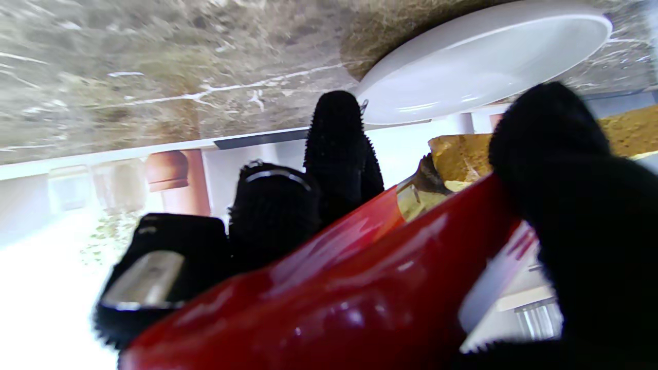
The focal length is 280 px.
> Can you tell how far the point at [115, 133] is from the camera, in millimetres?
approximately 375 mm
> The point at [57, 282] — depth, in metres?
approximately 0.475 m
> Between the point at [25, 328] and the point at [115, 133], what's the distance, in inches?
approximately 15.1 in
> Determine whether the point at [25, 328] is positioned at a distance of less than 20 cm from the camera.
no
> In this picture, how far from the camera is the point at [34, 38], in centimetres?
approximately 17.8 cm
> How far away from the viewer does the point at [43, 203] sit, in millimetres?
approximately 486 mm
